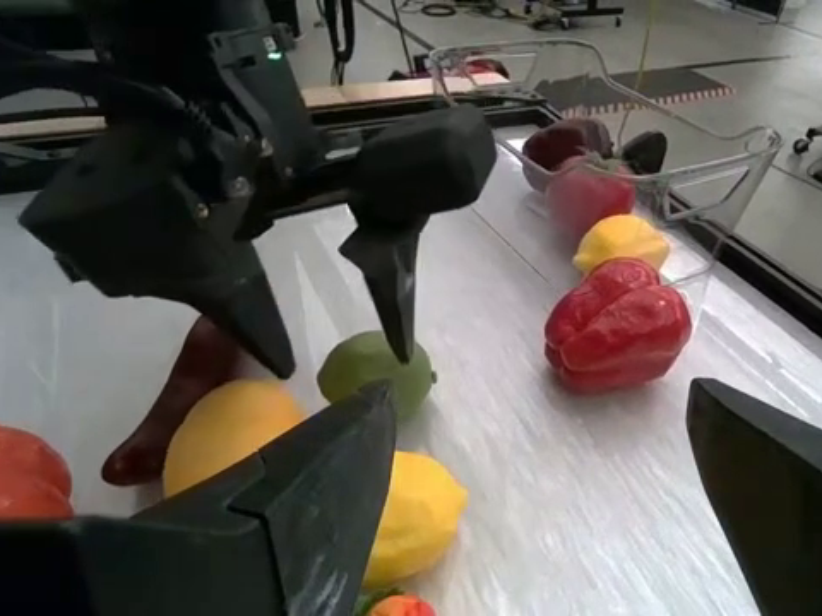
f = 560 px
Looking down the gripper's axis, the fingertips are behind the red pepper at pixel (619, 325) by 17.9 centimetres.
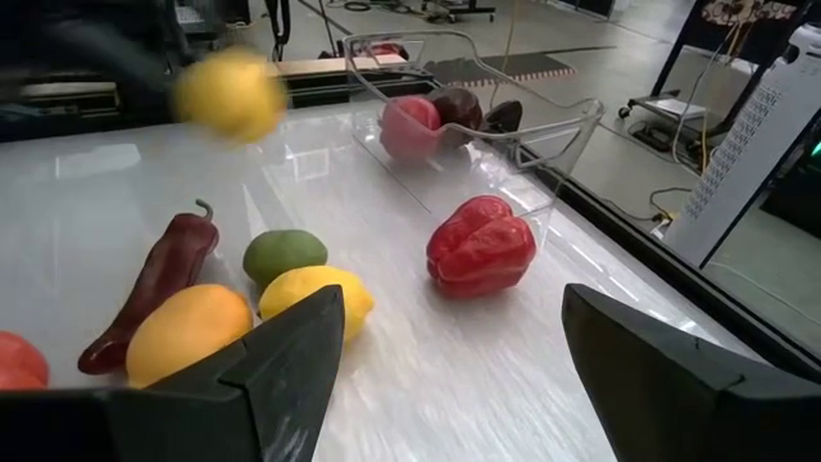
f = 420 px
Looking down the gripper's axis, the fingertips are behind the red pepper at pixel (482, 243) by 17.9 centimetres.
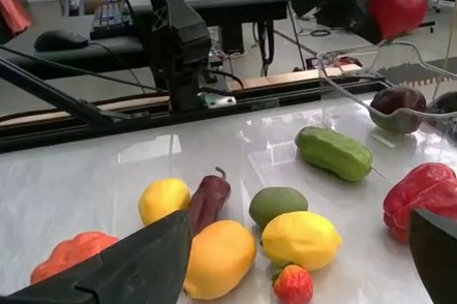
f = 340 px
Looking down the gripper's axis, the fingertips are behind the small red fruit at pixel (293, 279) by 12.4 centimetres.
